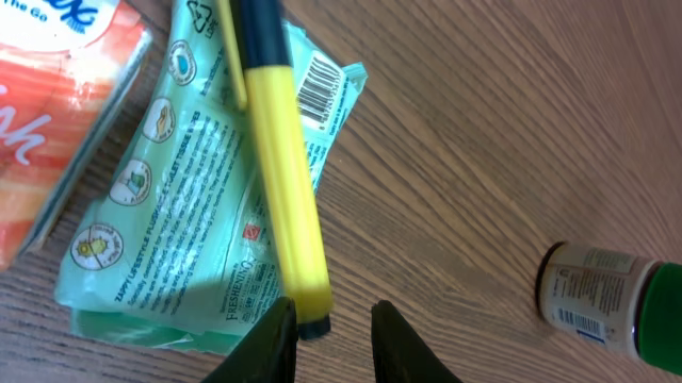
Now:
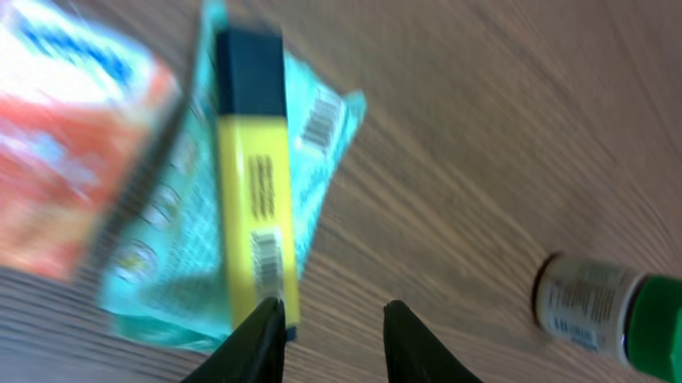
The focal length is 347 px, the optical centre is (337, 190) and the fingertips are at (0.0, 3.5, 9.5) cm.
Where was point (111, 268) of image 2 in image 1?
[70, 255]
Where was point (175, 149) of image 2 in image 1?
[149, 118]
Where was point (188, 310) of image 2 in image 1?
[166, 305]
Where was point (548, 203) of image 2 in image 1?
[551, 190]
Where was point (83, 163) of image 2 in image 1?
[32, 127]
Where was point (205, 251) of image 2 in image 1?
[186, 237]
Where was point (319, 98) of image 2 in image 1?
[315, 67]
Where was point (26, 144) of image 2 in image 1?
out of view
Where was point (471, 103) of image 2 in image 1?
[475, 80]
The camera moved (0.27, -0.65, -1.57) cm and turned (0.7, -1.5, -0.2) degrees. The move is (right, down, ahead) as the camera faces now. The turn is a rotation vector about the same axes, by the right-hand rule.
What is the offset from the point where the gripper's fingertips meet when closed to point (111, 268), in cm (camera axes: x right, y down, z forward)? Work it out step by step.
Same point in image 1: (70, 255)
Lens distortion: small
Corrected for the turn = (70, 255) rotated by (-0.7, 1.5, 0.2) degrees = (83, 257)
Disparity in x = 83 - 111 = -28 px
Pixels from centre = 83 - 337 = -254 px
Depth = (focal length · move right - pixels from centre · move ahead) / disparity = (347 · 0.27 - (-254) · (-1.57)) / (-28) = (93.69 - 398.78) / (-28) = -305.09 / (-28) = 10.9 cm
Right of the camera = (x - centre x) · depth / focal length = (111 - 337) · 10.9 / 347 = -7.1 cm
Down from the camera = (y - centre y) · depth / focal length = (268 - 190) · 10.9 / 347 = 2.5 cm
From the fingertips = (right, down, depth) - fingertips = (-7.1, 2.5, 10.9) - (0.0, 3.5, 9.5) = (-7.1, -1.0, 1.4) cm
Would the fingertips close on that exact spot? no
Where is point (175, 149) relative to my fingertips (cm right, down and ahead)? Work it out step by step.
Same point in image 1: (149, 118)
Lens distortion: small
Corrected for the turn = (149, 118) rotated by (-0.7, 1.5, 0.2) degrees = (161, 123)
Disparity in y = 123 - 149 = -26 px
Pixels from centre = 123 - 190 = -67 px
Depth = (focal length · move down - pixels from centre · move ahead) / disparity = (347 · (-0.65) - (-67) · (-1.57)) / (-26) = (-225.55 - 105.19) / (-26) = -330.74 / (-26) = 12.7 cm
Right of the camera = (x - centre x) · depth / focal length = (175 - 337) · 12.7 / 347 = -5.9 cm
Down from the camera = (y - centre y) · depth / focal length = (149 - 190) · 12.7 / 347 = -1.5 cm
From the fingertips = (right, down, depth) - fingertips = (-5.9, -1.5, 12.7) - (0.0, 3.5, 9.5) = (-5.9, -5.0, 3.2) cm
Would the fingertips close on that exact spot? no
